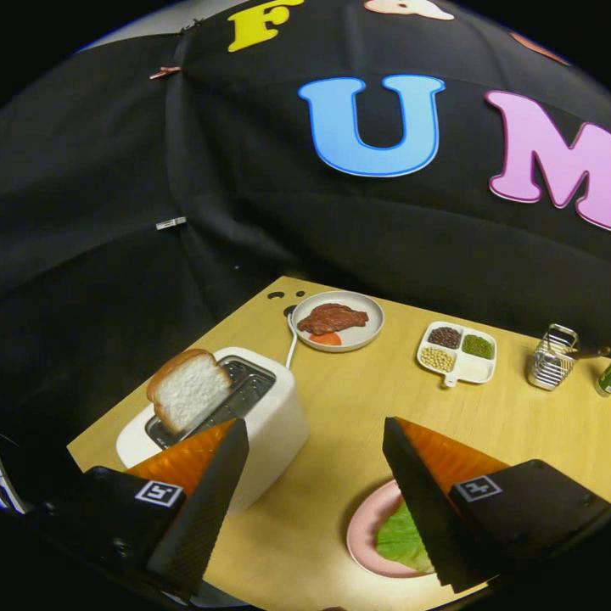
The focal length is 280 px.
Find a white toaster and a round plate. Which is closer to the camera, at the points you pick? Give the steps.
White toaster: at (277, 420), depth ≈ 27.0 cm
Round plate: at (357, 334), depth ≈ 59.0 cm
Comparison: 27.0 < 59.0
Answer: white toaster
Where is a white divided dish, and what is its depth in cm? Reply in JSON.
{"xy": [456, 350], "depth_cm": 49.8}
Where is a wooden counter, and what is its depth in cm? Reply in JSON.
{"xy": [361, 399], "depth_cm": 45.3}
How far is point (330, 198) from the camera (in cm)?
62.0
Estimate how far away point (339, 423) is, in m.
0.416
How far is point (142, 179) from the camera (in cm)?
59.8
